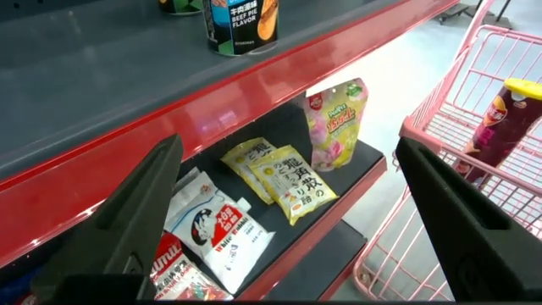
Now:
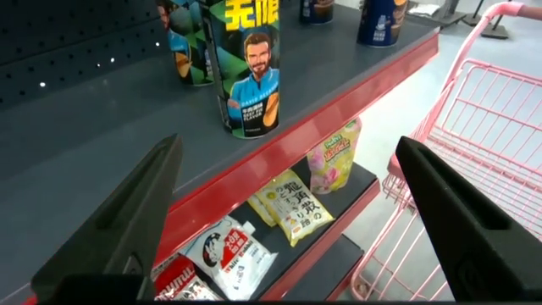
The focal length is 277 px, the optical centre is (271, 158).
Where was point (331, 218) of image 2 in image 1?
[334, 195]
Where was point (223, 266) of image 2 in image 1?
[214, 244]
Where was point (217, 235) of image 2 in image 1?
[208, 211]
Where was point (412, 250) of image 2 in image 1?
[418, 238]
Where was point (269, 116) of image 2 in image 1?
[266, 24]
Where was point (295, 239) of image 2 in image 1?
[295, 217]
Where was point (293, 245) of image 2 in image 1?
[292, 223]
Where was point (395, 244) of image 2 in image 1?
[399, 232]
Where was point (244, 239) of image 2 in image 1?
[238, 216]
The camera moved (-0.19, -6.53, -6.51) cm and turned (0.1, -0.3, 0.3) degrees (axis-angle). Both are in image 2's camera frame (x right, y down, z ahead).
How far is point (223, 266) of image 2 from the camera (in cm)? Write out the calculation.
Same point in image 1: (214, 244)
Lens distortion: small
Without the rotation = (214, 244) rotated by (-0.1, 0.3, -0.3) degrees = (216, 245)
Disparity in y = 245 - 266 = -21 px
Pixels from centre = 245 - 158 = 87 px
Depth = (focal length * move down - pixels from centre * move ahead) / disparity = (277 * (-6.53) - 87 * (-6.51)) / (-21) = (-1808.81 - (-566.37)) / (-21) = -1242.44 / (-21) = 59.2 cm
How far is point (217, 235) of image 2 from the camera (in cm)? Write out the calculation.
Same point in image 1: (208, 211)
Lens distortion: small
Without the rotation = (208, 211) rotated by (-0.1, 0.3, -0.3) degrees = (210, 212)
Disparity in y = 212 - 235 = -23 px
Pixels from centre = 212 - 158 = 54 px
Depth = (focal length * move down - pixels from centre * move ahead) / disparity = (277 * (-6.53) - 54 * (-6.51)) / (-23) = (-1808.81 - (-351.54)) / (-23) = -1457.27 / (-23) = 63.4 cm
